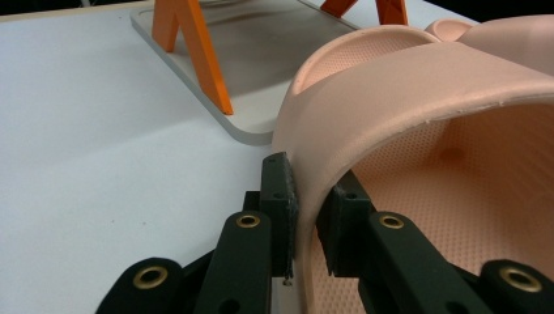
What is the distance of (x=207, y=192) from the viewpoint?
0.573 feet

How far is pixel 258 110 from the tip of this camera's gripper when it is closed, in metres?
0.119

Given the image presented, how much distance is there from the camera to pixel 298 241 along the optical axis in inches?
3.35

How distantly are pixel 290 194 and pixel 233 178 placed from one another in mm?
107

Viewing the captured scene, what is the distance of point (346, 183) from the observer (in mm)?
81

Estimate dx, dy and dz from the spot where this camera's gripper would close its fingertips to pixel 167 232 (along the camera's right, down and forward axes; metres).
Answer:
(-0.069, 0.033, 0.040)

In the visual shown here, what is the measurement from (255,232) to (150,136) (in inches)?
6.45

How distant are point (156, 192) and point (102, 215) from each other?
0.030 meters

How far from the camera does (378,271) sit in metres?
0.068

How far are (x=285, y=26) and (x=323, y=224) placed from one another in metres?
0.314

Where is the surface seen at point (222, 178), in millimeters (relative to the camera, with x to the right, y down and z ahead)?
(-35, 14, 183)

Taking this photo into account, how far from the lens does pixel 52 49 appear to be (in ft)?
0.890

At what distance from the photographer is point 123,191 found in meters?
0.169

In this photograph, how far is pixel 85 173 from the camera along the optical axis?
0.175 metres

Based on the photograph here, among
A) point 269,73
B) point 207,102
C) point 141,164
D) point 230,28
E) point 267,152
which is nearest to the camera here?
point 141,164

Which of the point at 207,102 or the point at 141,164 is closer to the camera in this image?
the point at 141,164

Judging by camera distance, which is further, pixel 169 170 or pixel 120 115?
pixel 120 115

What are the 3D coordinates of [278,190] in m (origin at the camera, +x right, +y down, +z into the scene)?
(0.001, 0.009, 0.081)

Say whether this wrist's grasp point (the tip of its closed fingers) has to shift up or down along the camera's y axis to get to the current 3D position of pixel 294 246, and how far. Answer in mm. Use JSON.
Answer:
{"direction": "down", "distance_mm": 19}

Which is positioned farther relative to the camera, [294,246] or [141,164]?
[141,164]

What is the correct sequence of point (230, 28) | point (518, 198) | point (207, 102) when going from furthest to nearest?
point (230, 28) > point (207, 102) > point (518, 198)

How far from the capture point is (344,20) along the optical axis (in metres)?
0.379

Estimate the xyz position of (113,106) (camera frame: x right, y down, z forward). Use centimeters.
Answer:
(-12.9, -4.0, 22.2)

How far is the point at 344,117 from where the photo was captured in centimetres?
8.5

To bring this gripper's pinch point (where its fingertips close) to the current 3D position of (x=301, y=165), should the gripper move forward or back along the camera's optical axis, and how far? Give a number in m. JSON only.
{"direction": "back", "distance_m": 0.020}

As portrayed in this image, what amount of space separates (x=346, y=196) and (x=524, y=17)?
31.7cm
